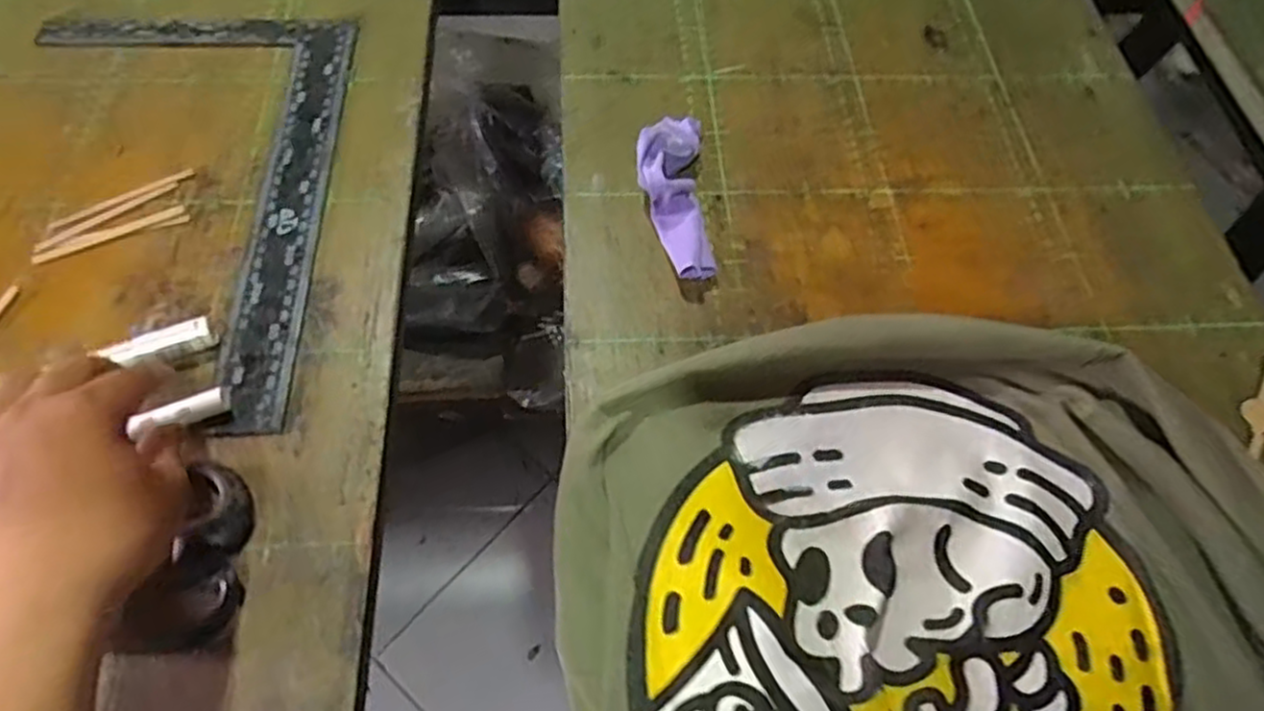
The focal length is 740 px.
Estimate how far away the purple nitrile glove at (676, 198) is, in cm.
43.4
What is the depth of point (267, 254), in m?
0.436
